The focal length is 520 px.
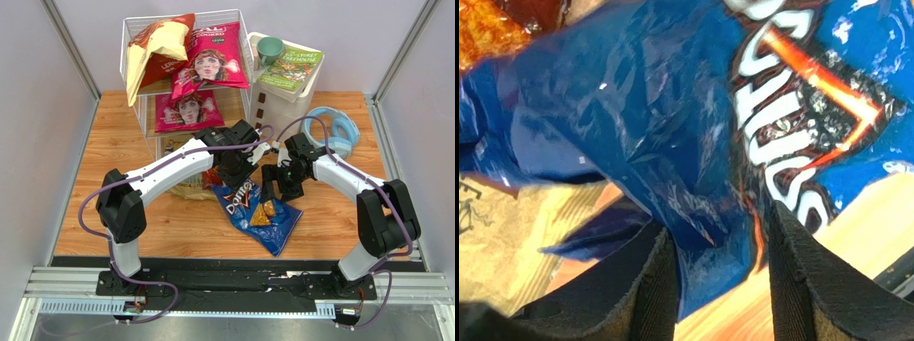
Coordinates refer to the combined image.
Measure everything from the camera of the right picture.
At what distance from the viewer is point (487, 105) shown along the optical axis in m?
0.134

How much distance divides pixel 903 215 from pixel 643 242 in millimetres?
241

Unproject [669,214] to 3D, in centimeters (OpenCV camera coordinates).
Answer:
(-0.4, 1.0, 12.3)

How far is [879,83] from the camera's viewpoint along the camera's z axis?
15.3 centimetres

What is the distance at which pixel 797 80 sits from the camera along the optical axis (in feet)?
0.464

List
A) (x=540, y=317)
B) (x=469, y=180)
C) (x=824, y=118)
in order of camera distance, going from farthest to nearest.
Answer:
(x=469, y=180)
(x=824, y=118)
(x=540, y=317)

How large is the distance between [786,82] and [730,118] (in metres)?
0.022

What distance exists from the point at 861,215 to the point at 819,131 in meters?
0.176

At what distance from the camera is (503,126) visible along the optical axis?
0.134 m

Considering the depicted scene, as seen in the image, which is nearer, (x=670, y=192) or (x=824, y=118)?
(x=670, y=192)

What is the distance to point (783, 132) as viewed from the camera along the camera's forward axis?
0.145 meters

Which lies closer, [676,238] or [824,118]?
[676,238]

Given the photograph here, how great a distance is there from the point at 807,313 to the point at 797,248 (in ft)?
0.106

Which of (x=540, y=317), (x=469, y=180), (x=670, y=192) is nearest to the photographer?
(x=540, y=317)

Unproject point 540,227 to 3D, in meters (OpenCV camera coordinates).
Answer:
(-0.073, 0.028, 0.271)

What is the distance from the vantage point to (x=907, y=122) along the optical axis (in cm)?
16.1

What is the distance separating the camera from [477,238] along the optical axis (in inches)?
10.87

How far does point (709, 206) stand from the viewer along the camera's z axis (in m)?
0.126

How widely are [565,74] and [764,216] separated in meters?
0.063

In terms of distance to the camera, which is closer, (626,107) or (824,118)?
(626,107)

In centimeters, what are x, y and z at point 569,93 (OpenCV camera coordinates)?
(-2.8, -1.9, 12.7)

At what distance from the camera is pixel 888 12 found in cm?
14.2

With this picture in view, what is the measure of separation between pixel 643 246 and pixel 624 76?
0.137 ft
